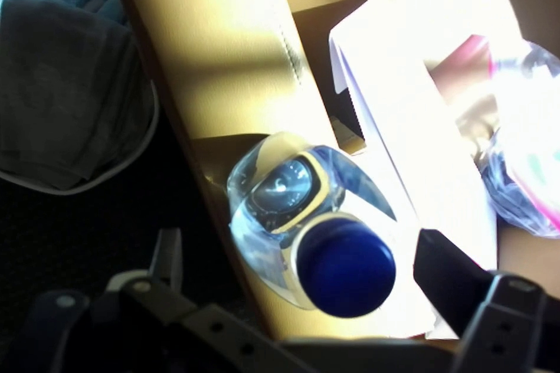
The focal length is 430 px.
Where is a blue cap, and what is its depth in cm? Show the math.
Pixel: (344, 257)
Opposite edges: (311, 300), (376, 234)
Apparent size = √((376 - 311)² + (300 - 234)²) = 93 px
True size ≈ 2.8 cm
Distance from the camera = focal length × true size / apparent size = 430 × 2.8 / 93 = 12.9 cm
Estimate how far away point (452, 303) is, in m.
0.137
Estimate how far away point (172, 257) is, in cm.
13.7
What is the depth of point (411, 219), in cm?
36.2
